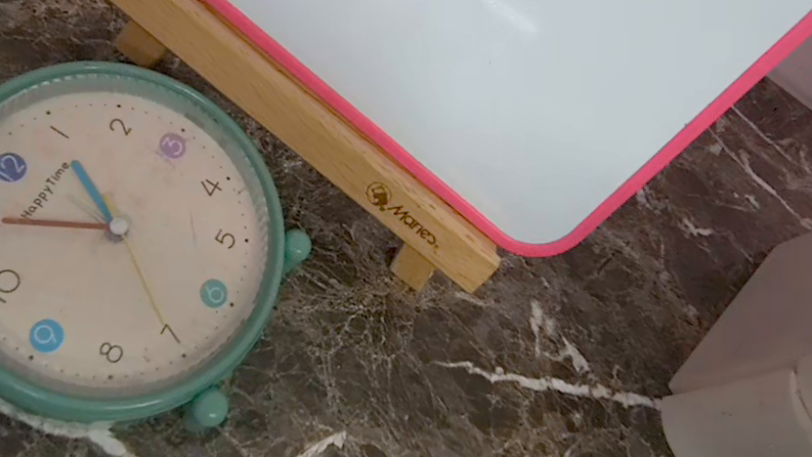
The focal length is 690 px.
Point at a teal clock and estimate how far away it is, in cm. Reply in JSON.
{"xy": [98, 243], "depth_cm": 24.4}
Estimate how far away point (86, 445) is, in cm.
24.7
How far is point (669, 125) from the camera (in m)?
0.25
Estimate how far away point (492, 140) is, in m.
0.27
